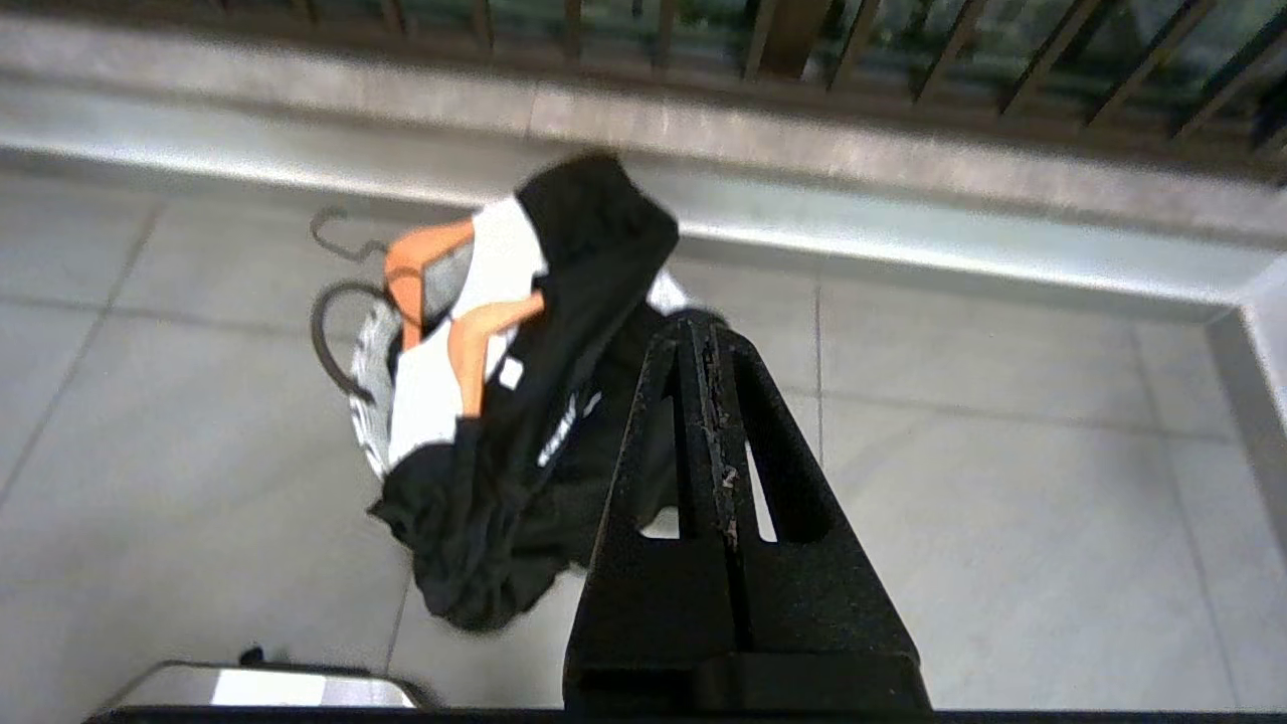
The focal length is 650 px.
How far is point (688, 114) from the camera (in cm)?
96.4
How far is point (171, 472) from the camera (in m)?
0.952
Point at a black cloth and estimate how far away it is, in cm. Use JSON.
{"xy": [489, 504], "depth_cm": 61.4}
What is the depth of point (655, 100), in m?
0.965
